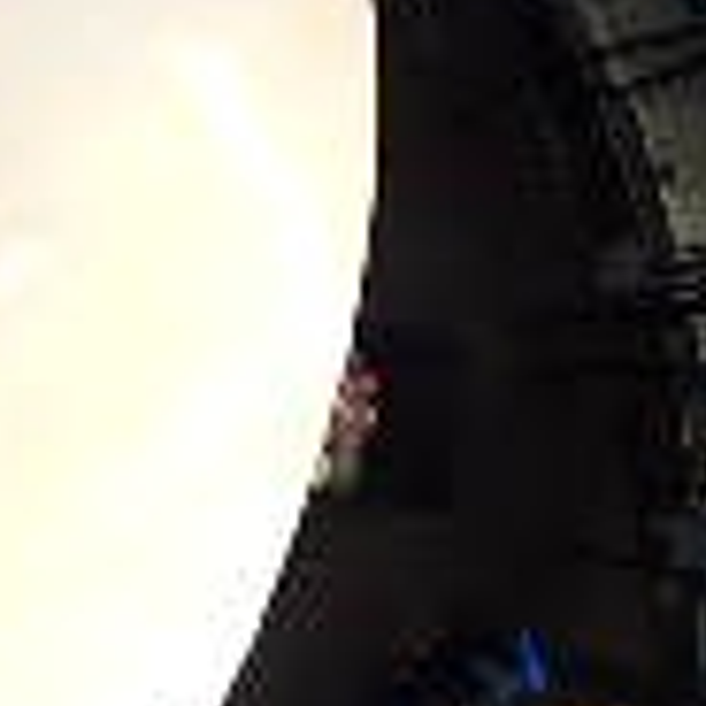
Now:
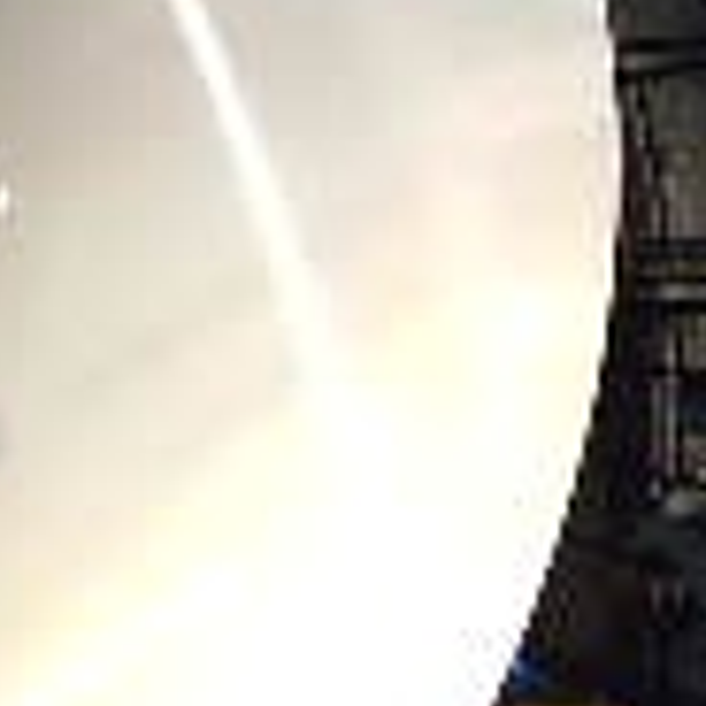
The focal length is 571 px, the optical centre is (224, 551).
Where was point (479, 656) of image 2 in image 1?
[255, 464]
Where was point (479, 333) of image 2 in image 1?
[196, 191]
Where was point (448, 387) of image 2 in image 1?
[166, 228]
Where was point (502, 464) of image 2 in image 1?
[241, 291]
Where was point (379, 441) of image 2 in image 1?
[100, 261]
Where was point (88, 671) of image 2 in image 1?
out of view
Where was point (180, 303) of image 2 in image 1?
out of view
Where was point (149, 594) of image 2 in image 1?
out of view
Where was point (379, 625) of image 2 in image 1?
[123, 406]
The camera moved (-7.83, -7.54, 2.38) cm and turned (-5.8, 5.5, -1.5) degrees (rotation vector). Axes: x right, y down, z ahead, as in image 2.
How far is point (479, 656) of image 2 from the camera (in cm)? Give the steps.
Same point in image 1: (255, 464)
Lens distortion: too large to triangulate
Depth by eye ≈ 15.2 cm
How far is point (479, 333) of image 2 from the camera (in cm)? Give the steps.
Same point in image 1: (196, 191)
Lens distortion: too large to triangulate
Depth by eye ≈ 12.0 cm
